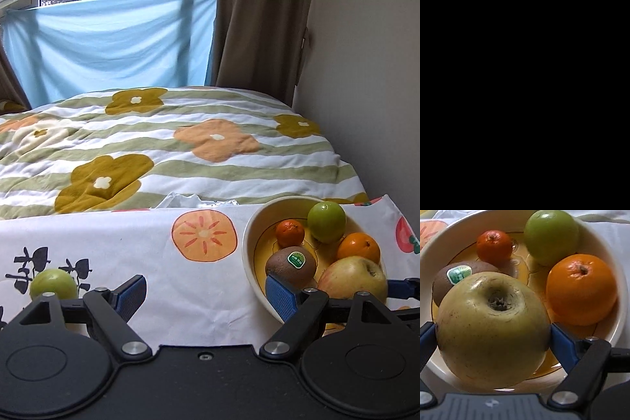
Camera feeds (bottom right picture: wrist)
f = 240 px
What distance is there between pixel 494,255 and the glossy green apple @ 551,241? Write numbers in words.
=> six centimetres
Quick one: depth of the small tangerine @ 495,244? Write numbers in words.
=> twenty-two centimetres
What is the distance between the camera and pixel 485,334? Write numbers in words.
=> eleven centimetres
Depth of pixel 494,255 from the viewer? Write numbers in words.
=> twenty-three centimetres
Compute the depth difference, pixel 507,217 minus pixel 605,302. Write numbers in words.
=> seven centimetres
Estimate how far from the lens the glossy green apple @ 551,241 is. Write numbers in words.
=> twenty-one centimetres
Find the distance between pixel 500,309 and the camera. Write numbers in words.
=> twelve centimetres
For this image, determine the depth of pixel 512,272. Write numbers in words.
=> twenty-four centimetres
